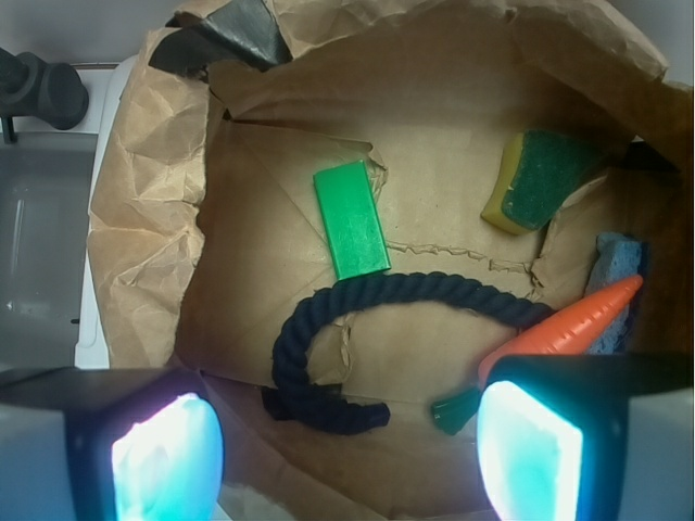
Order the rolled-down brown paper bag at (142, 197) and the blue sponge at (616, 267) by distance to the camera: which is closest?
The rolled-down brown paper bag is in front.
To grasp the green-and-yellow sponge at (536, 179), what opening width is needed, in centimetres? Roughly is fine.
6 centimetres
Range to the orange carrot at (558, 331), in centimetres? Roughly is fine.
About 17 centimetres.
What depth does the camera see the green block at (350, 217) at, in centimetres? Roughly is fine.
It's 19 centimetres away.
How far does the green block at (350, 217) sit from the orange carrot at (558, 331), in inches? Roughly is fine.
Estimated: 5 inches.
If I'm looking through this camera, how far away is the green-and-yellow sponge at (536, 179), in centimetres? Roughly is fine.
Around 18 centimetres.
